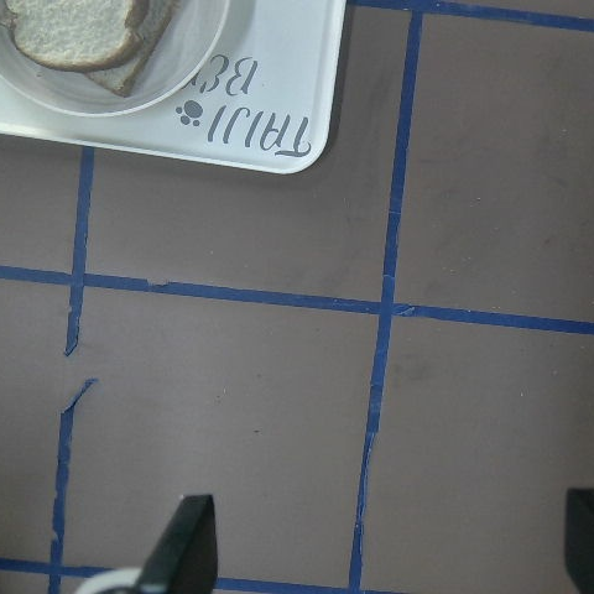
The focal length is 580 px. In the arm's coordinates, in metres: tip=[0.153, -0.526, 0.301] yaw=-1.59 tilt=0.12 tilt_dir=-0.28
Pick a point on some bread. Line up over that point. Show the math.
Bread: at (84, 36)
Going straight down, the gripper lands at: (349, 369)
Offset right in the picture ≈ -0.183 m
Offset up in the picture ≈ 0.249 m
Picture right, in the arm's axes = (cos(yaw), sin(yaw)) = (cos(-1.59), sin(-1.59)) = (-0.019, -1.000)
Picture up, in the arm's axes = (-sin(yaw), cos(yaw)) = (1.000, -0.019)
Move = offset right · picture right + offset up · picture up = -0.183 · (-0.019, -1.000) + 0.249 · (1.000, -0.019) = (0.252, 0.178) m
Target = tip + move = (0.153, -0.526) + (0.252, 0.178) = (0.405, -0.348) m
Length of the move = √(0.252² + 0.178²) = 0.309 m
Lined up to begin with (within 0.02 m)? 0.309 ≥ 0.02, so no
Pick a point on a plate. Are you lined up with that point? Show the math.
Plate: at (186, 46)
Going straight down, the gripper lands at: (349, 369)
Offset right in the picture ≈ -0.120 m
Offset up in the picture ≈ 0.256 m
Picture right, in the arm's axes = (cos(yaw), sin(yaw)) = (cos(-1.59), sin(-1.59)) = (-0.019, -1.000)
Picture up, in the arm's axes = (-sin(yaw), cos(yaw)) = (1.000, -0.019)
Move = offset right · picture right + offset up · picture up = -0.120 · (-0.019, -1.000) + 0.256 · (1.000, -0.019) = (0.258, 0.115) m
Target = tip + move = (0.153, -0.526) + (0.258, 0.115) = (0.411, -0.411) m
Length of the move = √(0.258² + 0.115²) = 0.282 m
Lined up (within 0.02 m)? 0.282 ≥ 0.02, so no
